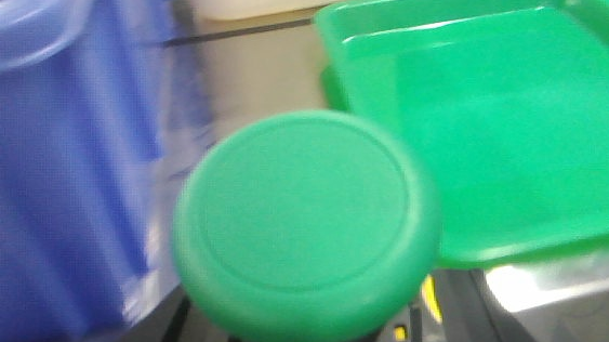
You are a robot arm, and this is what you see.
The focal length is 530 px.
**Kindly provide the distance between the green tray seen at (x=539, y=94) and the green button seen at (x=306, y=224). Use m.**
0.379 m

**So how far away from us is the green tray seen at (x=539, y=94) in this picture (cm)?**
40.7 cm

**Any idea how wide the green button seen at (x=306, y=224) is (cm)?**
3.6 cm

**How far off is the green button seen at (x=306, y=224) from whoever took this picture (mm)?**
70 mm

